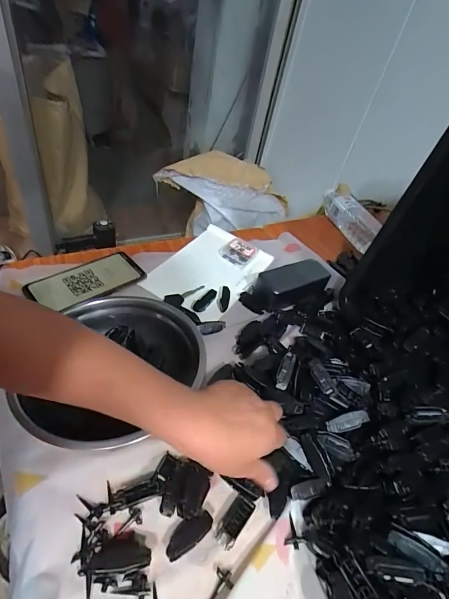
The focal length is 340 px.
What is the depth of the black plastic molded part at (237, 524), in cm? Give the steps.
Opposite edges: (248, 500), (220, 543)
True span ≈ 5.2 cm
Apparent span = √((248 - 220)² + (543 - 500)²) = 51 px
Distance from the camera = focal length · true span / apparent span = 340 · 5.2 / 51 = 34.7 cm
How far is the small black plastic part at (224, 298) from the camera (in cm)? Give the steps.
Opposite edges: (226, 286), (221, 313)
True span ≈ 4.4 cm
Apparent span = √((226 - 221)² + (313 - 286)²) = 27 px
Distance from the camera = focal length · true span / apparent span = 340 · 4.4 / 27 = 55.4 cm
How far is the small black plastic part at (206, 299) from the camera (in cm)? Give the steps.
Opposite edges: (214, 289), (195, 311)
True span ≈ 4.7 cm
Apparent span = √((214 - 195)² + (311 - 289)²) = 29 px
Distance from the camera = focal length · true span / apparent span = 340 · 4.7 / 29 = 55.1 cm
